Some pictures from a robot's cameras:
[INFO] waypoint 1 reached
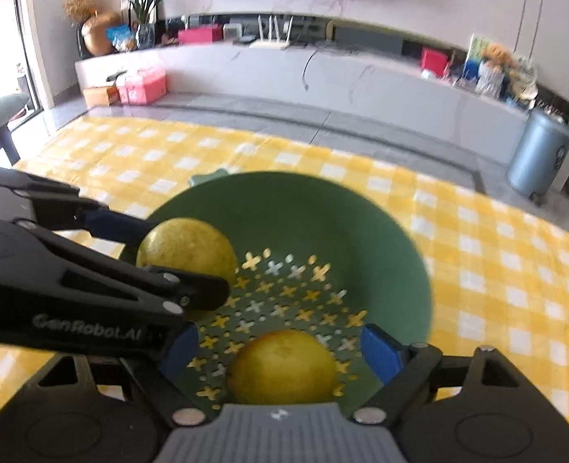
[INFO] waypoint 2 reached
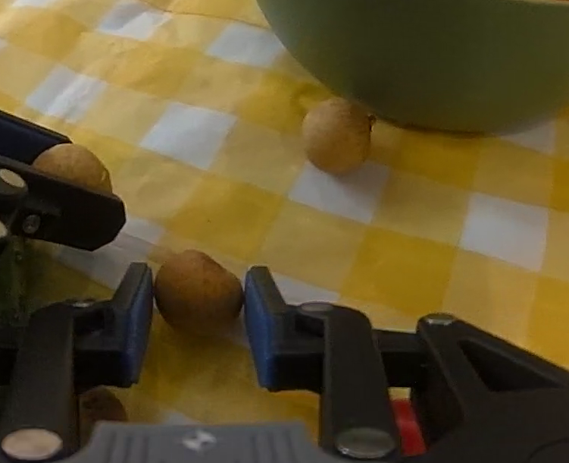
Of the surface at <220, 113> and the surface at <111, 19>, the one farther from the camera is the surface at <111, 19>.
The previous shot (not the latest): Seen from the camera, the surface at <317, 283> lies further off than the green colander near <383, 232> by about 47 mm.
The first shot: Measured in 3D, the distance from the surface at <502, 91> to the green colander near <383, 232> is 1628 mm.
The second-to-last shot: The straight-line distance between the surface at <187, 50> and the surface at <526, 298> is 1841 mm.
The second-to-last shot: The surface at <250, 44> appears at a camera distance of 1416 mm.
